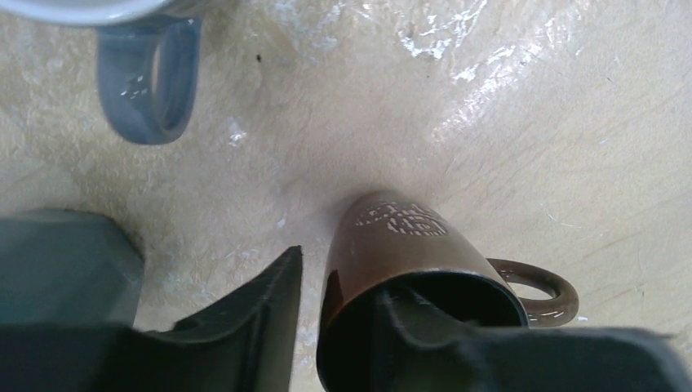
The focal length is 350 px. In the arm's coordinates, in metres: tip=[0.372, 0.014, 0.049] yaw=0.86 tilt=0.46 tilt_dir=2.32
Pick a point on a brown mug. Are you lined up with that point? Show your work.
Brown mug: pixel (408, 241)
Where the gripper would land: (332, 256)
Offset right in the picture ≈ 0.024 m
Offset up in the picture ≈ 0.024 m
Picture right, in the arm's axes = (cos(yaw), sin(yaw)) = (cos(0.86), sin(0.86)) = (0.652, 0.758)
Picture up, in the arm's axes = (-sin(yaw), cos(yaw)) = (-0.758, 0.652)
Move = offset right × picture right + offset up × picture up = 0.024 × (0.652, 0.758) + 0.024 × (-0.758, 0.652) = (-0.003, 0.034) m
New position = tip + move = (0.372, 0.014) + (-0.003, 0.034) = (0.369, 0.048) m
Distance to move = √((-0.003)² + 0.034²) = 0.034 m
Lined up (within 0.02 m)? 0.034 ≥ 0.02, so no
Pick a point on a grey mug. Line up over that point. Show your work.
Grey mug: pixel (151, 77)
Where the gripper would land: (332, 256)
Offset right in the picture ≈ -0.043 m
Offset up in the picture ≈ 0.073 m
Picture right, in the arm's axes = (cos(yaw), sin(yaw)) = (cos(0.86), sin(0.86)) = (0.652, 0.758)
Picture up, in the arm's axes = (-sin(yaw), cos(yaw)) = (-0.758, 0.652)
Move = offset right × picture right + offset up × picture up = -0.043 × (0.652, 0.758) + 0.073 × (-0.758, 0.652) = (-0.083, 0.015) m
New position = tip + move = (0.372, 0.014) + (-0.083, 0.015) = (0.289, 0.029) m
Distance to move = √((-0.083)² + 0.015²) = 0.084 m
Already lined up (within 0.02 m)? 0.084 ≥ 0.02, so no
